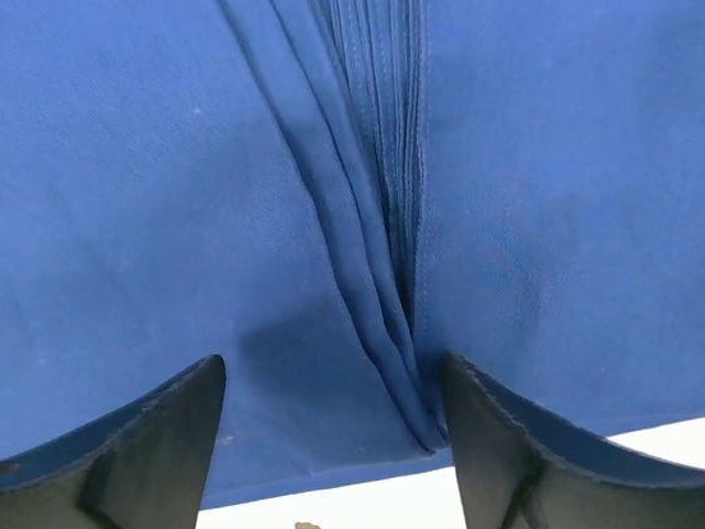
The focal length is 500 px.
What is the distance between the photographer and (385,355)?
6.05 inches

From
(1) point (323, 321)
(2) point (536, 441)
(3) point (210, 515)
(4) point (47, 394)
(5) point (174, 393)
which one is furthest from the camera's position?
(3) point (210, 515)

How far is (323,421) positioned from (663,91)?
14.3cm

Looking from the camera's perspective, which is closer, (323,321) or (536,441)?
(536,441)

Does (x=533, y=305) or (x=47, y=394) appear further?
(x=47, y=394)

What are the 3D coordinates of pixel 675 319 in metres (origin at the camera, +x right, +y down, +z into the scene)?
(0.096, 0.016, 0.144)

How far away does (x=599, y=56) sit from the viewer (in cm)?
13.2

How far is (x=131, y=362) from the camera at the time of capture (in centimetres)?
18.3

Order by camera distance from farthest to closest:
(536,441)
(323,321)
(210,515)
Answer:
1. (210,515)
2. (323,321)
3. (536,441)

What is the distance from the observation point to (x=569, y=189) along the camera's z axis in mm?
142

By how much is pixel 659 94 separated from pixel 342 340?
114 millimetres

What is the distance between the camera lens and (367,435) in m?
0.166

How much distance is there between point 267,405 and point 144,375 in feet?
0.159

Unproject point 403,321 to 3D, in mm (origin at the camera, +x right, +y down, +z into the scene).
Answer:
(16, 18, 152)

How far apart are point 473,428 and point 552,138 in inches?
3.27

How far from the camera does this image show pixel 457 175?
0.465 ft

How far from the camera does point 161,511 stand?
0.314 feet

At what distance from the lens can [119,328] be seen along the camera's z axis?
18.0 centimetres

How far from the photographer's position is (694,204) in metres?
0.140

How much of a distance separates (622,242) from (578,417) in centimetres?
5.7

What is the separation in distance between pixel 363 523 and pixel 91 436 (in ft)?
0.487

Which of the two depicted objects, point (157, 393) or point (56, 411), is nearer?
point (157, 393)

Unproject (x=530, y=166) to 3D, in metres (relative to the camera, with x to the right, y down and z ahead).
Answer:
(0.051, -0.028, 0.141)
